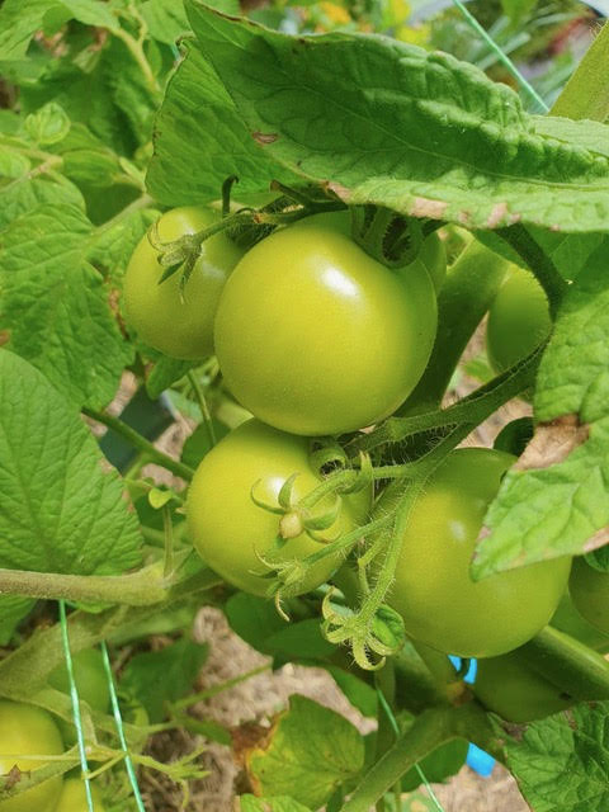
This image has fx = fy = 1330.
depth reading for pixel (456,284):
0.476 metres
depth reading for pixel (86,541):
0.497 metres
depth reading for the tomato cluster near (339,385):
0.375 metres
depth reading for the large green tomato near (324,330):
0.369 metres
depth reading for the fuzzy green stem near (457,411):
0.392 metres
